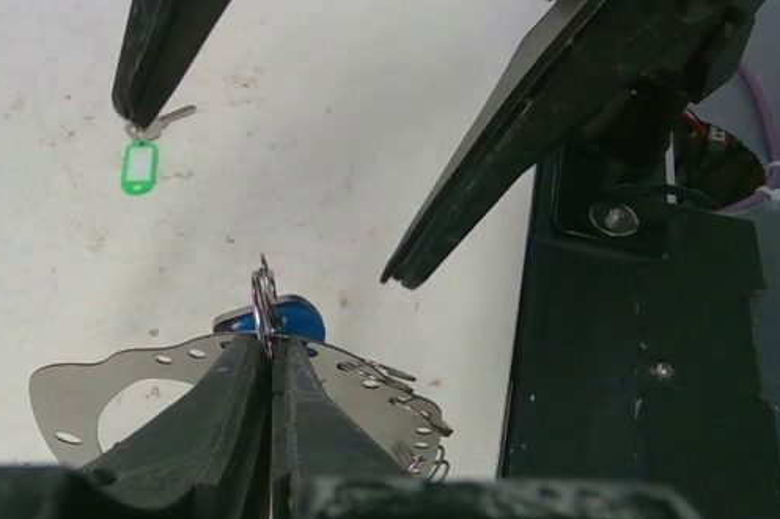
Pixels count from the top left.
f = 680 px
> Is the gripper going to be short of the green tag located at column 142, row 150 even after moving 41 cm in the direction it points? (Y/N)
N
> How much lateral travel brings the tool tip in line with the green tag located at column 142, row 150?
Left: 10.2 cm
